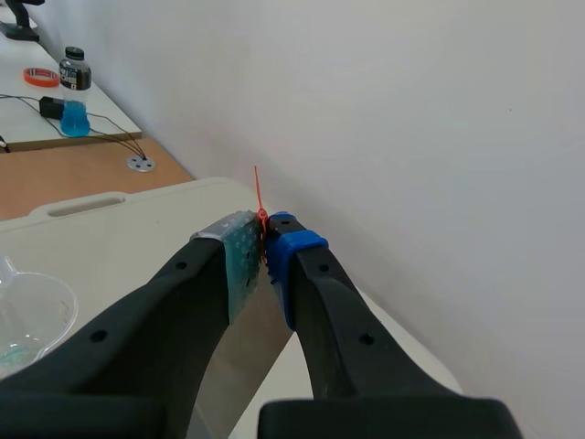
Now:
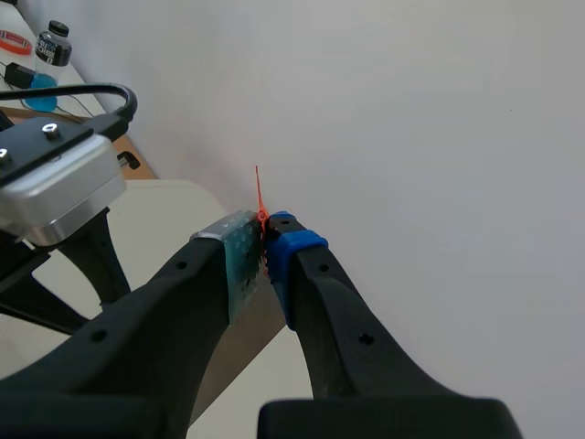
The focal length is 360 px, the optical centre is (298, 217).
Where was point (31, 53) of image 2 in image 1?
[58, 83]
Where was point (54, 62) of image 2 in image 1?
[78, 87]
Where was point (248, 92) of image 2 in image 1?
[264, 72]
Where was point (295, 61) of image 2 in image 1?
[306, 27]
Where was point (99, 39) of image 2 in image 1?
[114, 54]
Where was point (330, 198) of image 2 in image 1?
[369, 166]
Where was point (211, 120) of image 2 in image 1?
[234, 109]
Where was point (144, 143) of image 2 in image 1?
[176, 146]
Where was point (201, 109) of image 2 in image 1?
[222, 100]
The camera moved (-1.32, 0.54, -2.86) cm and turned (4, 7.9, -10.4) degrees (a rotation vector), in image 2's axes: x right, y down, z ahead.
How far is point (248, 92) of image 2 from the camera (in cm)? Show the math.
Match in image 1: (264, 72)
Lens distortion: small
With the camera's turn undone = (264, 72) rotated by (-4, -7.9, 10.4) degrees = (239, 90)
Parallax in x = 239 − 248 = -9 px, too small to triangulate
Depth by eye ≈ 78.4 cm
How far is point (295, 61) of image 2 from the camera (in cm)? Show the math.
Match in image 1: (306, 27)
Lens distortion: small
With the camera's turn undone = (306, 27) rotated by (-4, -7.9, 10.4) degrees = (288, 58)
Parallax in x = 288 − 295 = -7 px, too small to triangulate
Depth by eye ≈ 70.8 cm
